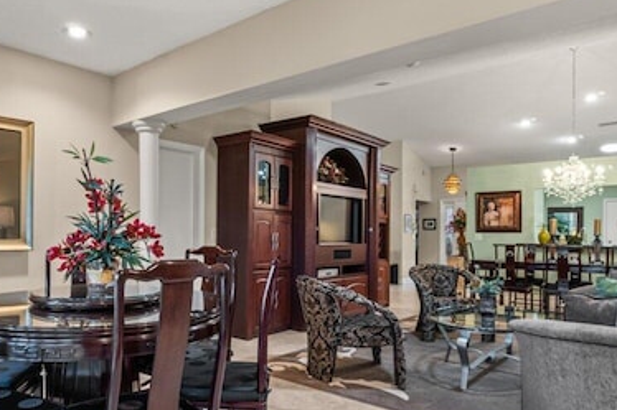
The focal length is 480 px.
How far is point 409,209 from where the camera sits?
11.0 metres

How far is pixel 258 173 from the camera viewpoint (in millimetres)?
5080

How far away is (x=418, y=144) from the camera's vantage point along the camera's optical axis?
409 inches

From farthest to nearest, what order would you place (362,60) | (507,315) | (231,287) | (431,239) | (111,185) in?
1. (431,239)
2. (507,315)
3. (362,60)
4. (111,185)
5. (231,287)

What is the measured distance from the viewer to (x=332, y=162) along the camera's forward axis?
20.8 ft

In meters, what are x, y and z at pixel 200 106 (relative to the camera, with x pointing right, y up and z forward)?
(-0.84, 0.75, 3.68)

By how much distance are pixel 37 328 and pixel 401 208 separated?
941 centimetres

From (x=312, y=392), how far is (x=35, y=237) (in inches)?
96.6

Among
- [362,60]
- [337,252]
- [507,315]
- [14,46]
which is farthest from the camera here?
[337,252]

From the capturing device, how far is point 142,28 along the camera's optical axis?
3328mm

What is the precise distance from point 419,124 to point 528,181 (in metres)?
2.94

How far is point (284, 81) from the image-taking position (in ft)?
10.3

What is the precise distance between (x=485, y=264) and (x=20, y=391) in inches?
282

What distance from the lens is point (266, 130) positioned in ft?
18.9

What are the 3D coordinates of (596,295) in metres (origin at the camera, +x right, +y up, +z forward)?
(2.47, -0.82, 4.53)

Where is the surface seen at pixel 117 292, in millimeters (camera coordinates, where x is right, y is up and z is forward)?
(-544, -249, 1289)

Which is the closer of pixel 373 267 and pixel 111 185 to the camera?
pixel 111 185

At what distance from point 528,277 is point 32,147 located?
668 cm

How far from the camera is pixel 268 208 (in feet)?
16.9

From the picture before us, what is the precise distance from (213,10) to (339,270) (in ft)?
11.8

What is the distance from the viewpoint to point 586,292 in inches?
188

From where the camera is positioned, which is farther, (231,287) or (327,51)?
(327,51)

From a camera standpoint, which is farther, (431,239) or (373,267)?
(431,239)
